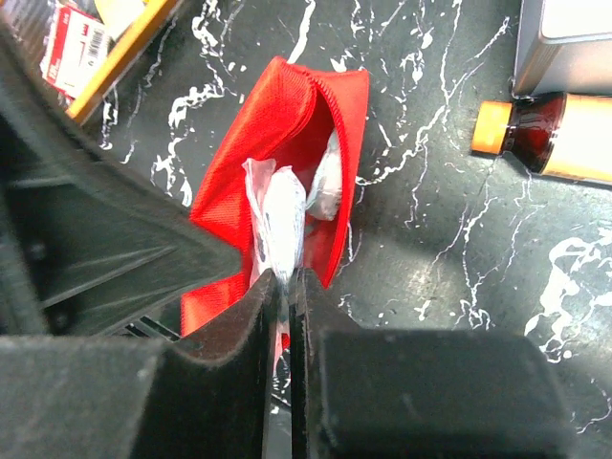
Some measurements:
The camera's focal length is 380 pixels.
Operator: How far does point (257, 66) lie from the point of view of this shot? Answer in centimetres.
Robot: Depth: 29.9 centimetres.
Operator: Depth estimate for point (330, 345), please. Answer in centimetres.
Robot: Roughly 3.9 centimetres.
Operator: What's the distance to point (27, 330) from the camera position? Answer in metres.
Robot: 0.115 metres, roughly.
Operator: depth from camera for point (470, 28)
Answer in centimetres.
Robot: About 23.6 centimetres from the camera.
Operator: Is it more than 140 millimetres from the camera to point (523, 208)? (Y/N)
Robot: Y
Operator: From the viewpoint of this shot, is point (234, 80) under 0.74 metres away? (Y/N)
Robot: Y
